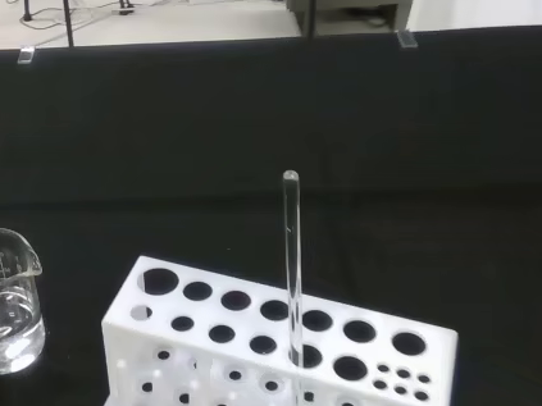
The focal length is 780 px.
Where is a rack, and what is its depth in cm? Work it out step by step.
Pixel: (281, 381)
Edge pixels: (106, 357), (449, 401)
Size in pixels = sqrt((449 - 106)^2 + (401 - 357)^2) = 346 px
Actual size: about 22.7 cm
Depth = focal length * actual size / size in pixels = 780 * 22.7 / 346 = 51.2 cm
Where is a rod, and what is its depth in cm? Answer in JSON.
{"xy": [294, 277], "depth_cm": 45.1}
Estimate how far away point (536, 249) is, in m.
0.703
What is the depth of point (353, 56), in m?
0.994
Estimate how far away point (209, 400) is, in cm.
53.5
